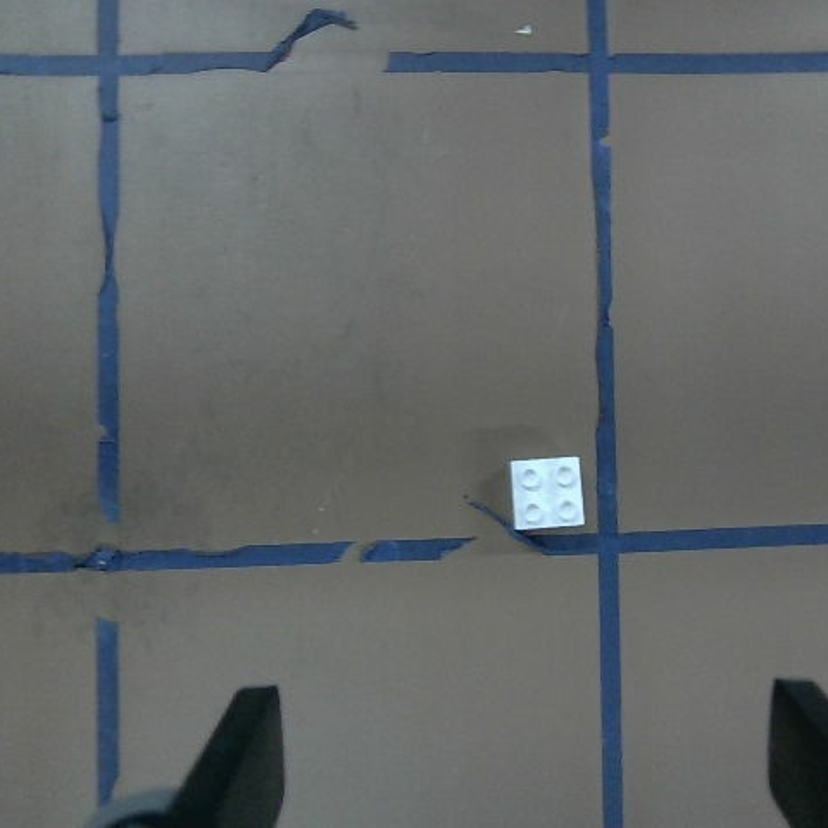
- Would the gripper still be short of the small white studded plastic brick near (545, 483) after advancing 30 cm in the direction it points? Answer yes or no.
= no
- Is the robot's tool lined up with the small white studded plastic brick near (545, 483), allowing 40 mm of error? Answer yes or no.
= yes
